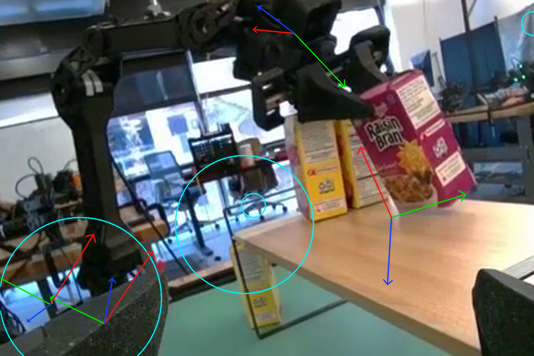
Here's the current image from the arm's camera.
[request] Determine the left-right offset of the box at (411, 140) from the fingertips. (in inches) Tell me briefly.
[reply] 3.8 in right.
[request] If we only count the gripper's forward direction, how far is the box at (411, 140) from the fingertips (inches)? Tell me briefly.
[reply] Around 11.5 in forward.
